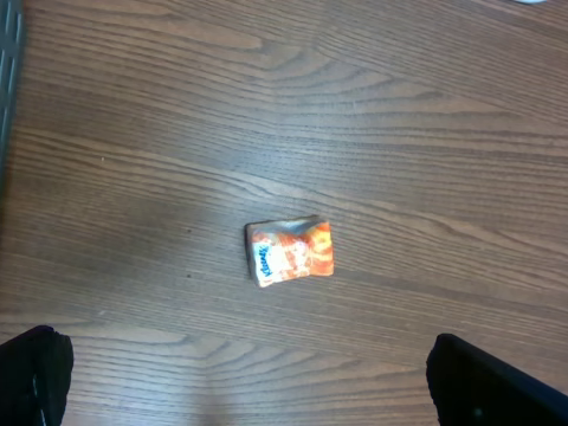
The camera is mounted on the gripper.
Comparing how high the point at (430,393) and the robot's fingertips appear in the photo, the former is lower.
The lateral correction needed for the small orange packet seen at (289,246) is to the right.
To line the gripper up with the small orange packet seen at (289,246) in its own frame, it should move 3.8 cm right and 10.3 cm down.
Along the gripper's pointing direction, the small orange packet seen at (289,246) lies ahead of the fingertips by 22.3 cm.
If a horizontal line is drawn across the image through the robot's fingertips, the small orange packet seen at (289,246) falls above it.
